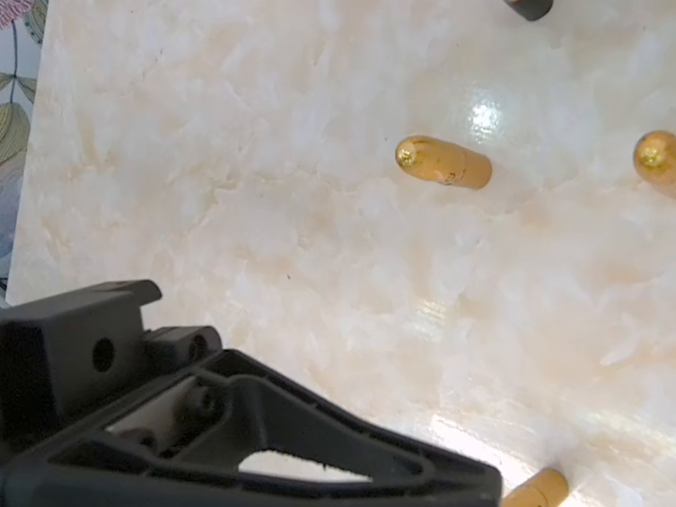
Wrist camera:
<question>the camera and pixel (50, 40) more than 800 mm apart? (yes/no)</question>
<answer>No.</answer>
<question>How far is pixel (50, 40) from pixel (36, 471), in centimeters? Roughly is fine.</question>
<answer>58 cm.</answer>
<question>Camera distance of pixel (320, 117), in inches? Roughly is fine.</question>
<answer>15 in.</answer>
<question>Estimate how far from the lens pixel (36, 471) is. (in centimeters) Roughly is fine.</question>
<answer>9 cm.</answer>
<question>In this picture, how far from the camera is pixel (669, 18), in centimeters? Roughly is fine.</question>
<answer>26 cm.</answer>
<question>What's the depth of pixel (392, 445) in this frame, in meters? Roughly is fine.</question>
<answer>0.12 m.</answer>
